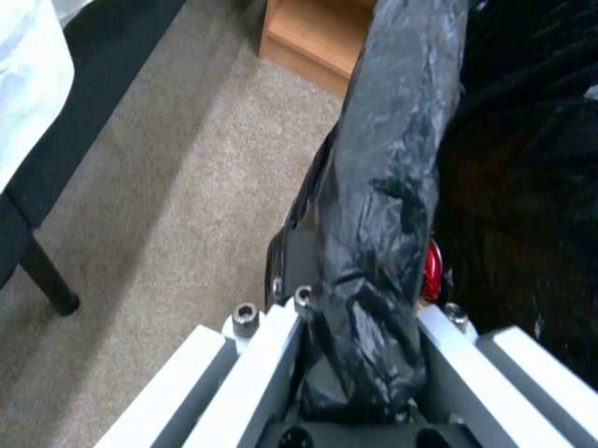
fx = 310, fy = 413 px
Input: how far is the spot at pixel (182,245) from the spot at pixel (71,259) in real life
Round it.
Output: Straight line: 17 cm.
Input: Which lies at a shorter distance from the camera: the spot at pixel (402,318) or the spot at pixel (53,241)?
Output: The spot at pixel (402,318) is nearer.
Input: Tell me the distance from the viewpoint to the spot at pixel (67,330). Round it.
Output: Roughly 44 cm.
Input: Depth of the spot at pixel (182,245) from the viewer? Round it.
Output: It's about 54 cm away.
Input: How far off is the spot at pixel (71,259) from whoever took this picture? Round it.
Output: Close to 48 cm.
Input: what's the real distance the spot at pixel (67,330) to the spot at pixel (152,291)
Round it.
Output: Looks like 12 cm.
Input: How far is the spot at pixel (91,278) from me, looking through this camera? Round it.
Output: The camera is 48 cm from the spot at pixel (91,278).
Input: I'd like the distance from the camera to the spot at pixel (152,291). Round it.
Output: Roughly 50 cm.
